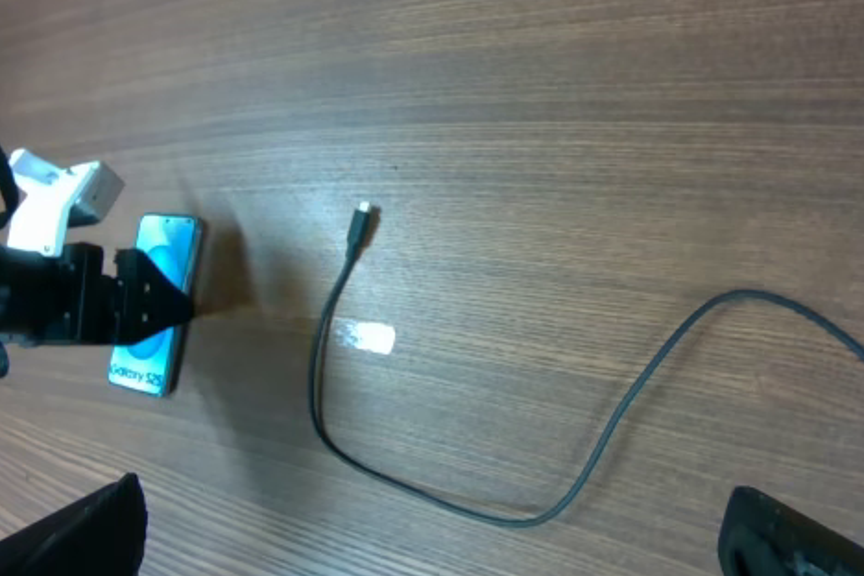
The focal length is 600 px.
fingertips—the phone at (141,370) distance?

Approx. 44.1 centimeters.

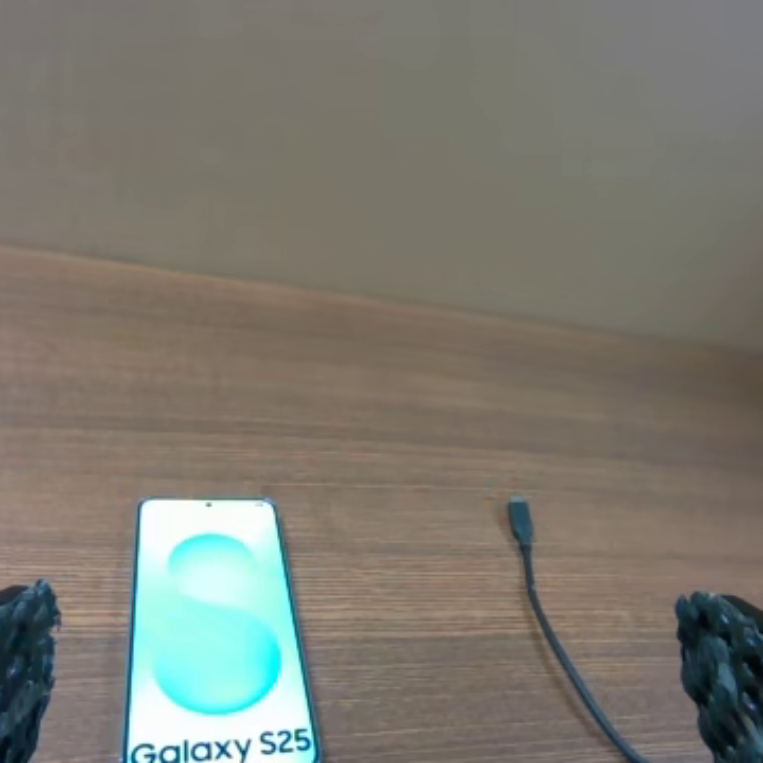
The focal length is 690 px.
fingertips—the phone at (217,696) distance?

Approx. 19.5 centimeters.

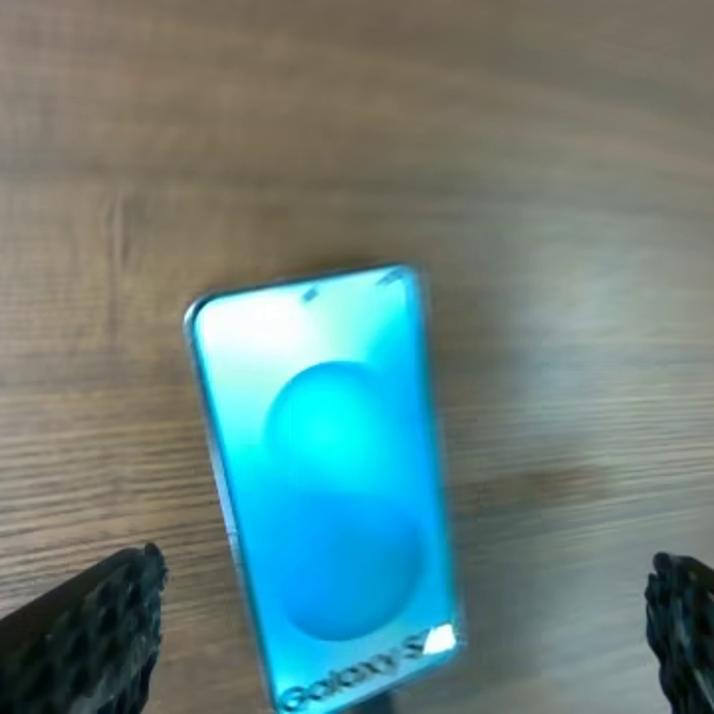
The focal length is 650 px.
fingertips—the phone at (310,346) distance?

Approx. 10.4 centimeters.

